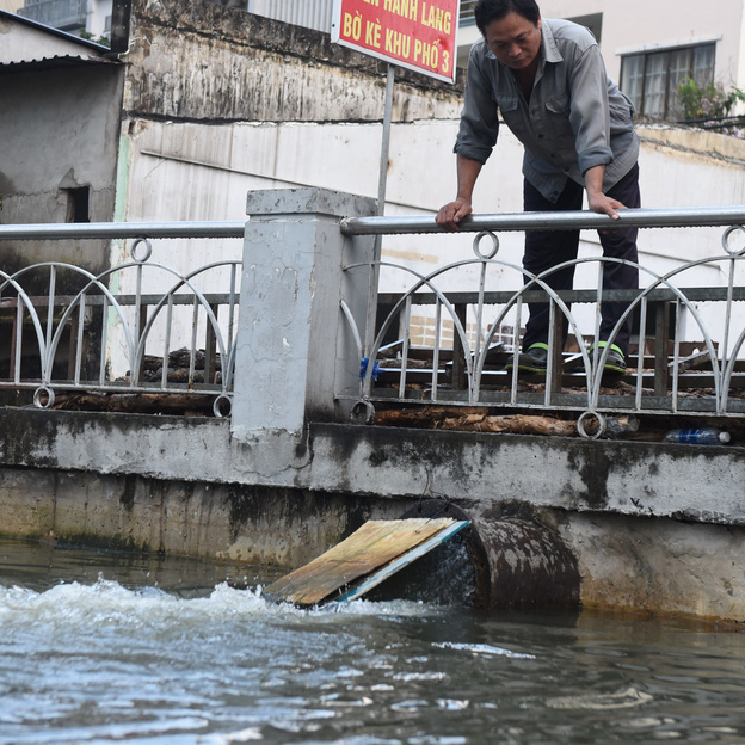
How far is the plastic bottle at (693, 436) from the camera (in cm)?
488.3
